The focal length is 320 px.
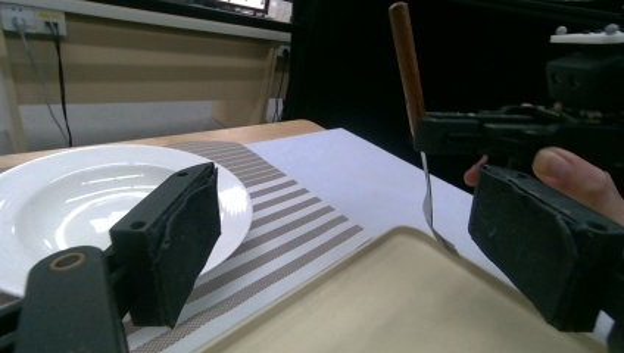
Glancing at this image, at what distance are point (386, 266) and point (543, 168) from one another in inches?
7.00

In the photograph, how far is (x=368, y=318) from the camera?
264mm

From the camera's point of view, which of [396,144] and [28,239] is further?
[396,144]

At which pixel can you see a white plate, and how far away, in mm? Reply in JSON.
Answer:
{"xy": [66, 199], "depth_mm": 288}

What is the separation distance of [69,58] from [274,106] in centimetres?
108.5

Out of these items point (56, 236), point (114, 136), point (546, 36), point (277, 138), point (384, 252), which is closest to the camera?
point (56, 236)

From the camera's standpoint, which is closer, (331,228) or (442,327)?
(442,327)

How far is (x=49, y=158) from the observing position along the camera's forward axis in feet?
0.98

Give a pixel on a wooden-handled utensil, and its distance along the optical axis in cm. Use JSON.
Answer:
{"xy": [406, 66], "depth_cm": 21.2}

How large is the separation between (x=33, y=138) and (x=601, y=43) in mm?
2142

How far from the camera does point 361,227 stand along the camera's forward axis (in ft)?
1.26

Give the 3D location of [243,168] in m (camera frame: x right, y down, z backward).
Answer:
(-0.093, -0.010, -0.443)

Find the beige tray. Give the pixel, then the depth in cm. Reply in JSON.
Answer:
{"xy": [368, 309], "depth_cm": 27.3}

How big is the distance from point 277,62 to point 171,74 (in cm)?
64.3

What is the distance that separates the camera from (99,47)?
1272 millimetres

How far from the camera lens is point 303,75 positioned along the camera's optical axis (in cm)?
156.8

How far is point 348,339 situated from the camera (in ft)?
0.80

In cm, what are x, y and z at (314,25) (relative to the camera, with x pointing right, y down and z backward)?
(1.8, -69.1, -146.3)

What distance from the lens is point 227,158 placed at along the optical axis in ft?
1.50

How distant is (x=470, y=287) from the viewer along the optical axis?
12.82 inches
